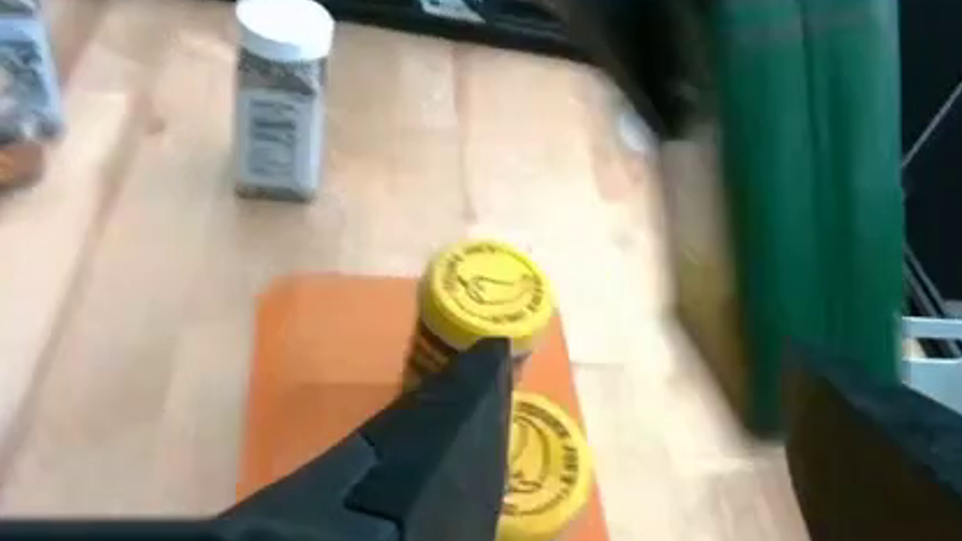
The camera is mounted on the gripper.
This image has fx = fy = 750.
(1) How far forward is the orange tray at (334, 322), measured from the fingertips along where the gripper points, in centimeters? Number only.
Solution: 17.9
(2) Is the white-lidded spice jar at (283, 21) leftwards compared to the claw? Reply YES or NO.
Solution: YES
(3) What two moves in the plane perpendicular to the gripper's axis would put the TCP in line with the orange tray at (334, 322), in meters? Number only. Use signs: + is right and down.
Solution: (-0.110, 0.085)
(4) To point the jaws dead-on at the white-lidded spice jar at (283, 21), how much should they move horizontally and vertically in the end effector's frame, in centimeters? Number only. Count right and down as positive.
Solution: (-15.3, -2.6)
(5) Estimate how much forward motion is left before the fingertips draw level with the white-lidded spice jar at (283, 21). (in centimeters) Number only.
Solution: 28.1
